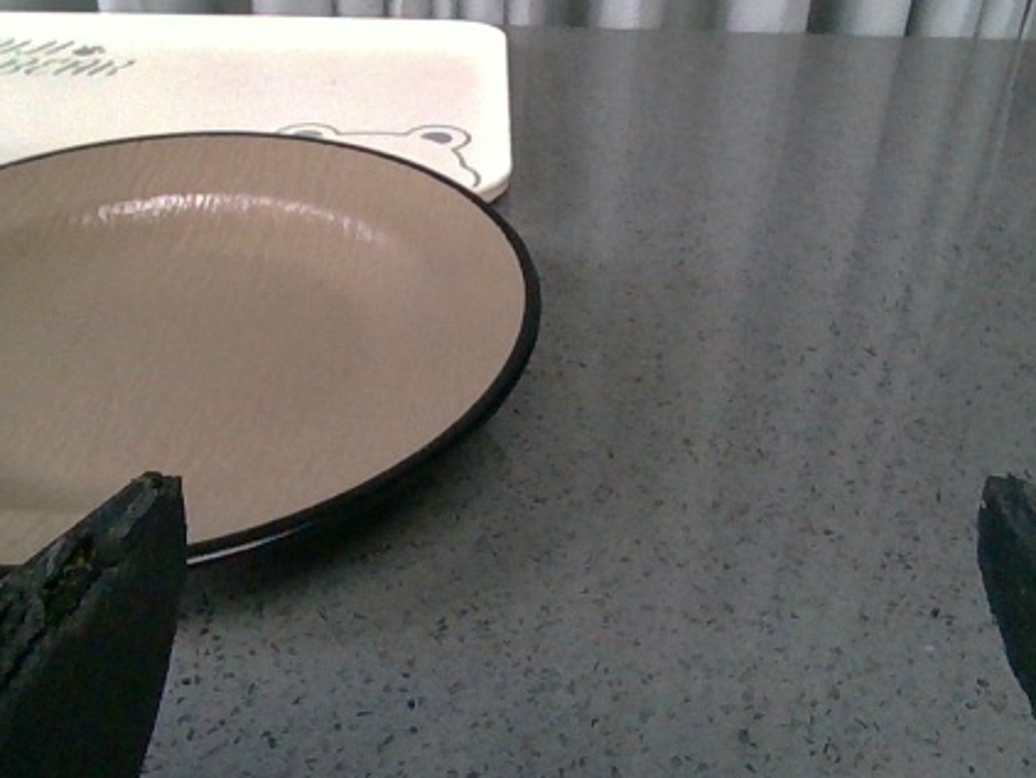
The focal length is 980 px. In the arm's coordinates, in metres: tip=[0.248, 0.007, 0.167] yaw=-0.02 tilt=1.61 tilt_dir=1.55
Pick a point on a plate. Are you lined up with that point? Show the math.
Plate: at (114, 335)
Where the gripper would land if lowered vertically: below the picture
Error right in the picture: about -0.131 m
Error up in the picture: about 0.194 m
Picture right, in the arm's axes = (cos(yaw), sin(yaw)) = (cos(-0.02), sin(-0.02)) = (1.000, -0.020)
Picture up, in the arm's axes = (-sin(yaw), cos(yaw)) = (0.020, 1.000)
Move = error right * picture right + error up * picture up = -0.131 * (1.000, -0.020) + 0.194 * (0.020, 1.000) = (-0.127, 0.197) m
New position = tip + move = (0.248, 0.007) + (-0.127, 0.197) = (0.121, 0.204) m
Distance to move = sqrt((-0.127)^2 + 0.197^2) = 0.234 m
Lined up (within 0.02 m)? 0.234 >= 0.02, so no
